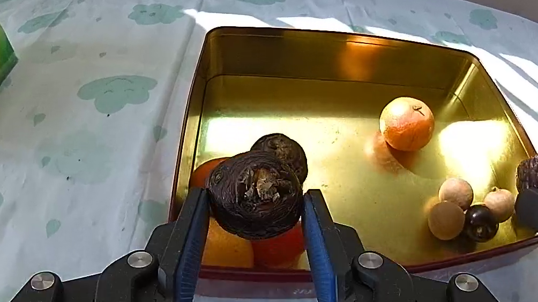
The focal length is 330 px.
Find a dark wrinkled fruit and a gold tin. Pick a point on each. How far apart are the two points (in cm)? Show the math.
Dark wrinkled fruit: at (254, 203), depth: about 10.9 cm
Gold tin: at (193, 91), depth: about 19.7 cm
Offset in the image plane: about 5.6 cm
Depth offset = 19.7 - 10.9 = 8.8 cm
Total distance = sqrt(offset in the image plane^2 + depth offset^2) = sqrt(5.6^2 + 8.8^2) = 10.4 cm
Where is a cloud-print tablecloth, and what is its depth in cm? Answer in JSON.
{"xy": [64, 135], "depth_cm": 22.2}
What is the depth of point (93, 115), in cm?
23.6
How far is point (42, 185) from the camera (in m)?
0.190
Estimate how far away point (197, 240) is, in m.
0.095
